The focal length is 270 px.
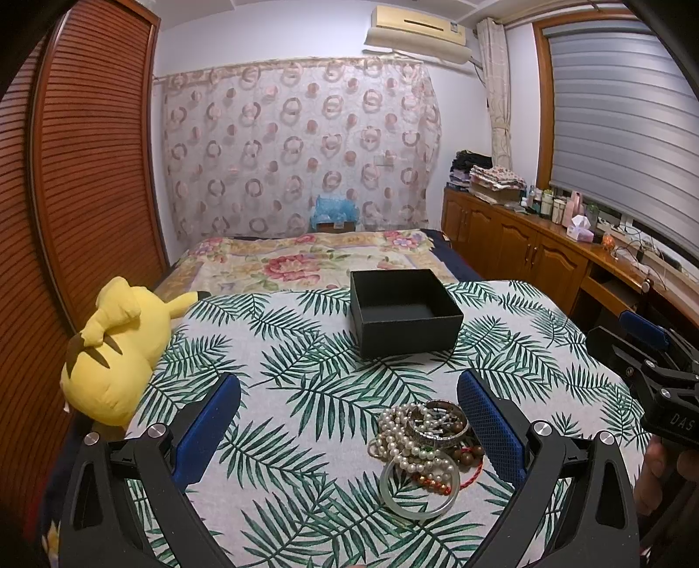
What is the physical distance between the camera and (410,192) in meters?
2.131

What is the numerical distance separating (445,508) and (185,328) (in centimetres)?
41.2

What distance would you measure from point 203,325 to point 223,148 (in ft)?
6.421

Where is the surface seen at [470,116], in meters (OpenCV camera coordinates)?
(1.091, -1.628, 1.840)

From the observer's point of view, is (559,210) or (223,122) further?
(223,122)

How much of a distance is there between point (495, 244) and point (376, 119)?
1330mm

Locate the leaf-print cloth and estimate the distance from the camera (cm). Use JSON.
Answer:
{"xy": [306, 393], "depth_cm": 28.2}

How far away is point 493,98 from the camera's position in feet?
4.975

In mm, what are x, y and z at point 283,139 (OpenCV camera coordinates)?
(-508, -1226, 1787)

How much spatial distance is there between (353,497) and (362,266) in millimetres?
1094

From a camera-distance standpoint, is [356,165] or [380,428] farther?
[356,165]

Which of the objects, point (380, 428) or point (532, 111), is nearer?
point (380, 428)

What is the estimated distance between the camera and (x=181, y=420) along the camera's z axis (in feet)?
0.234

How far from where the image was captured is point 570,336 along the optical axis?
346 mm

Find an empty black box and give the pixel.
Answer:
[406,313]

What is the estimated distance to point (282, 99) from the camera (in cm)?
161.4

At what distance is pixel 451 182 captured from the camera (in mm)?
2123

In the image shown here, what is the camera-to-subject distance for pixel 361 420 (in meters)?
0.254

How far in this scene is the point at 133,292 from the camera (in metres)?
0.526
